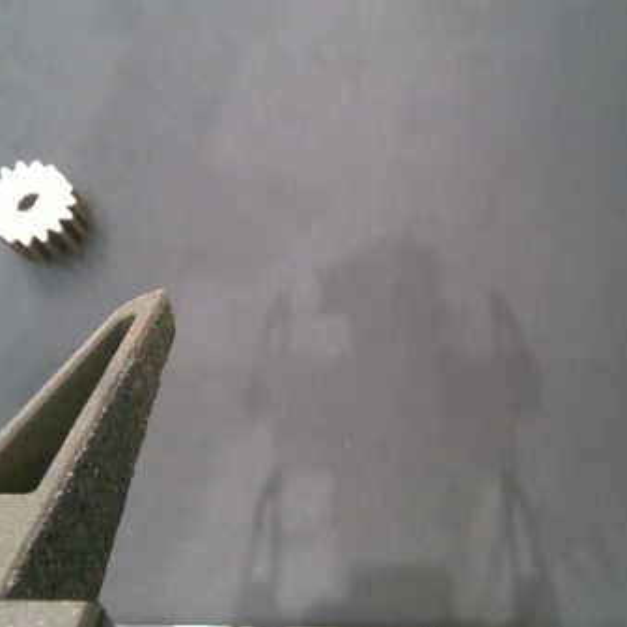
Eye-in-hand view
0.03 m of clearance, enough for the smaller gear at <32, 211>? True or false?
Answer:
False
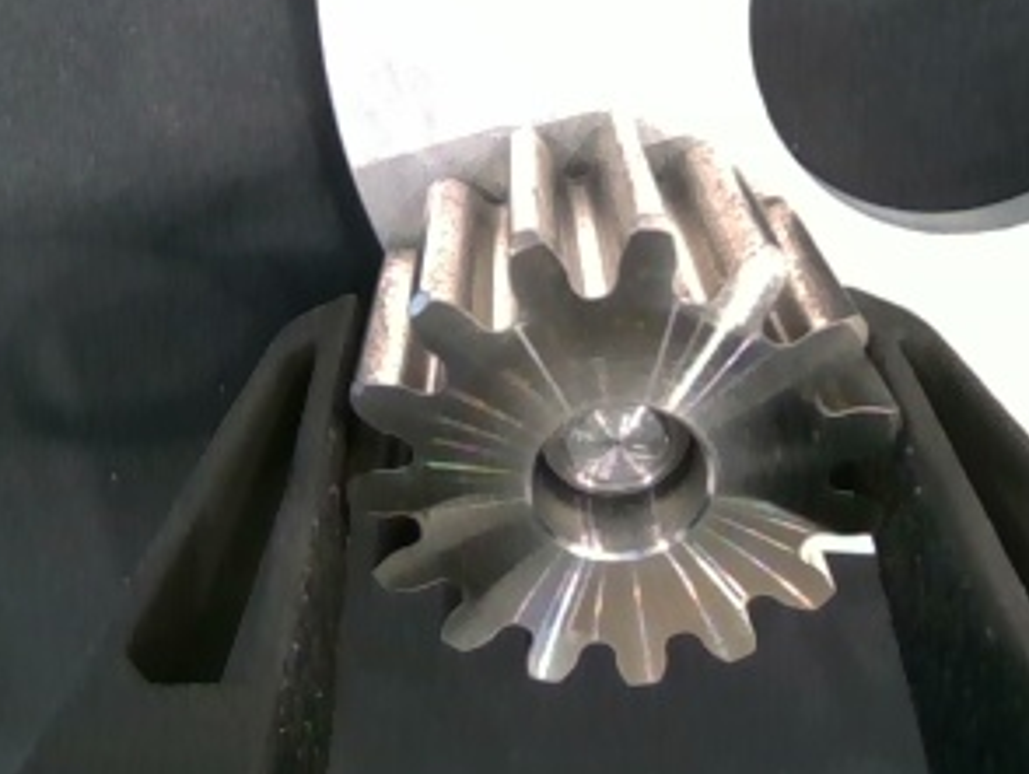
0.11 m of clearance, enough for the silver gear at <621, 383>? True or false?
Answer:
True
